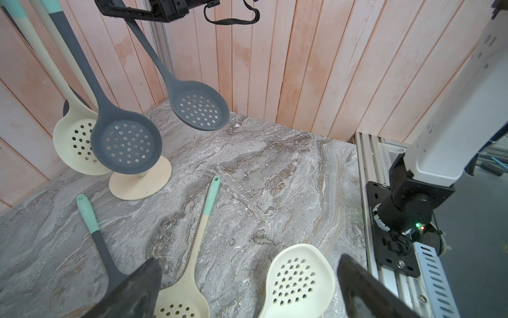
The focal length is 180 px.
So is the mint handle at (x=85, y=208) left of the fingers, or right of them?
Left
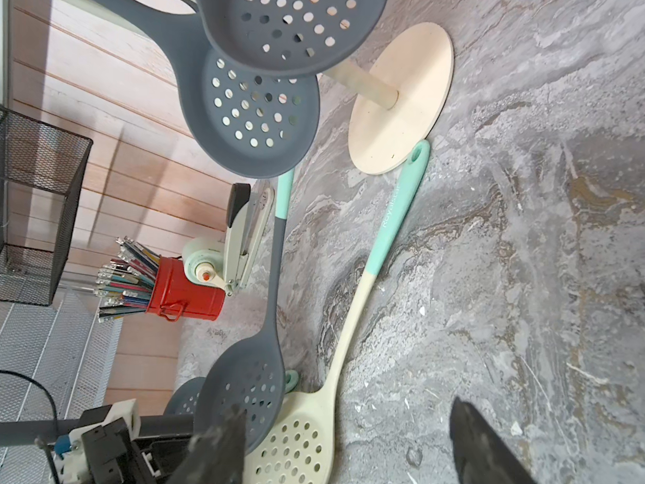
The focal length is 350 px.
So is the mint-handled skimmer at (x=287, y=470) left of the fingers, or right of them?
Left
